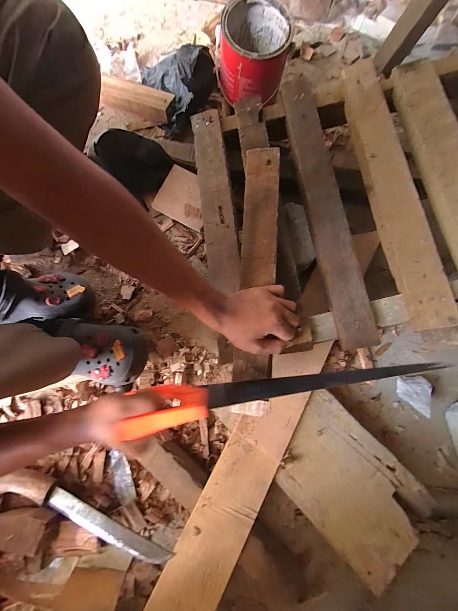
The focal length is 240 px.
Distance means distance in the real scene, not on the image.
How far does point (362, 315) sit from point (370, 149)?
301 mm

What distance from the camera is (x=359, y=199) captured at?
23.03 inches

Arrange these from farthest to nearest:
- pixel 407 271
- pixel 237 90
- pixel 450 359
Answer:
pixel 237 90 > pixel 450 359 > pixel 407 271

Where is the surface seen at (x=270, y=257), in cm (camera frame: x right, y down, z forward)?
(6.8, -7.9, 39.2)

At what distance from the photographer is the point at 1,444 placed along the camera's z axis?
271 millimetres

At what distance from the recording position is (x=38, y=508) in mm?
427

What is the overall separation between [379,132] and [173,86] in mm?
518

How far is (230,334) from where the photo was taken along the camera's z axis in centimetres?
34.9

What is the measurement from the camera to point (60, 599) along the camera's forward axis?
38.8 cm

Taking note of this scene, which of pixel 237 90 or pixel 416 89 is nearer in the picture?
pixel 416 89

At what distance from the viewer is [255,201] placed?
41.9 centimetres

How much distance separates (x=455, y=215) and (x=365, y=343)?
254mm

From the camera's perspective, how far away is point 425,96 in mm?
437

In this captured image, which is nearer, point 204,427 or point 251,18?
point 204,427

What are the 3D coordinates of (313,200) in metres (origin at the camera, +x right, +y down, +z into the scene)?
(0.153, -0.190, 0.436)

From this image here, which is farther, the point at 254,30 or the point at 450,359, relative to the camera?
the point at 254,30

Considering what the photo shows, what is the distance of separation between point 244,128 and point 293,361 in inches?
19.17

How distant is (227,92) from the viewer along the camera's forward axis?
1.941ft

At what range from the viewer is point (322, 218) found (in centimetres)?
42.6

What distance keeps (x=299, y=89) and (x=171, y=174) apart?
322mm

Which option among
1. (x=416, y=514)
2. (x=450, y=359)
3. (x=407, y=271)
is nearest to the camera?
(x=407, y=271)

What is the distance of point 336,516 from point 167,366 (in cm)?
40.5

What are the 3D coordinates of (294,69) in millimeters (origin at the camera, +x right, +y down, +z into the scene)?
(199, -715, 729)
